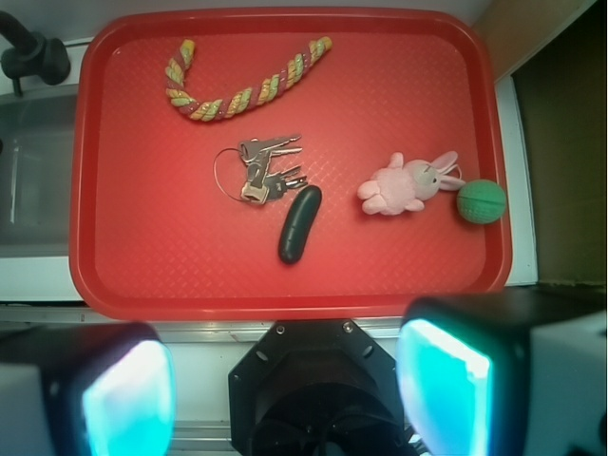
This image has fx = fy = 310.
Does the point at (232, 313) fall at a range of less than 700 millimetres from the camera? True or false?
true
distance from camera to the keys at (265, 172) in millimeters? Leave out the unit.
285
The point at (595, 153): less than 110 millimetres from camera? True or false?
false
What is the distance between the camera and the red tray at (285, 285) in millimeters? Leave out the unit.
288
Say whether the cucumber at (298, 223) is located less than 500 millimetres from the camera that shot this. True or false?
true
